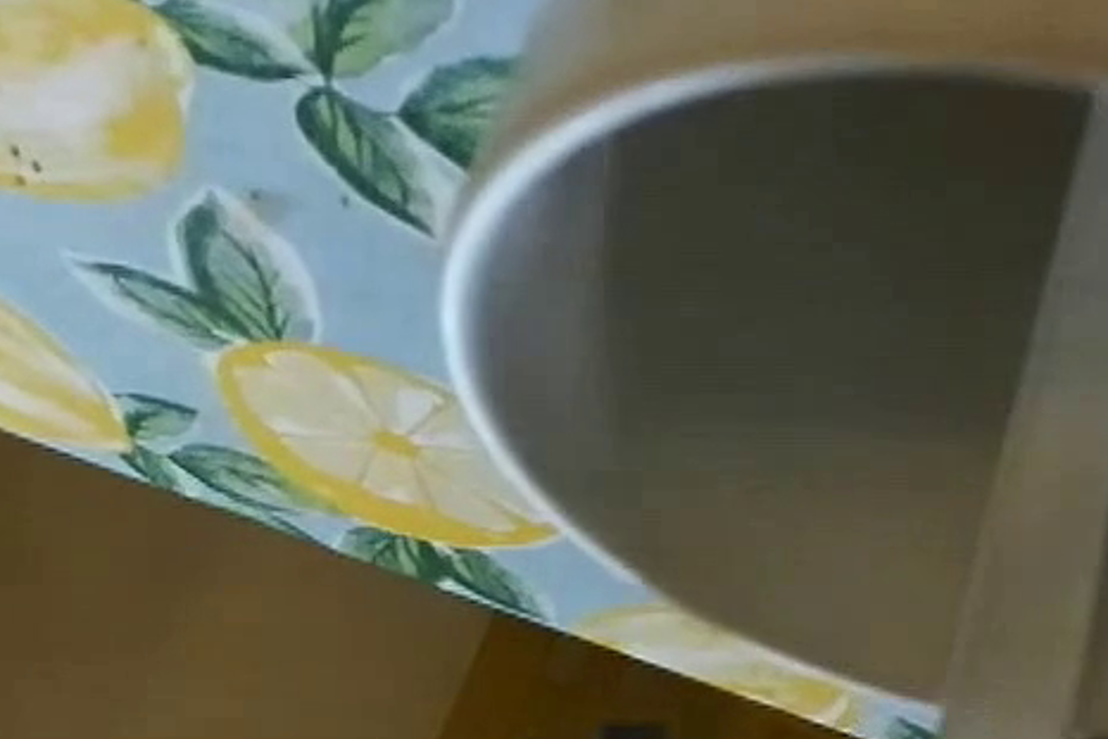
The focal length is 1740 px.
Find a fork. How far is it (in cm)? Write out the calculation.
Location: (1028, 649)
Opposite edges: (960, 616), (1088, 644)
Size in the image = sqrt((1088 - 960)^2 + (644 - 616)^2) = 131 px
Actual size: about 1.0 cm
Depth = focal length * actual size / size in the image = 1740 * 1.0 / 131 = 13.3 cm
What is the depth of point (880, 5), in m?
0.095
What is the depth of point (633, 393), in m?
0.158
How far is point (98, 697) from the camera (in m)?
1.201
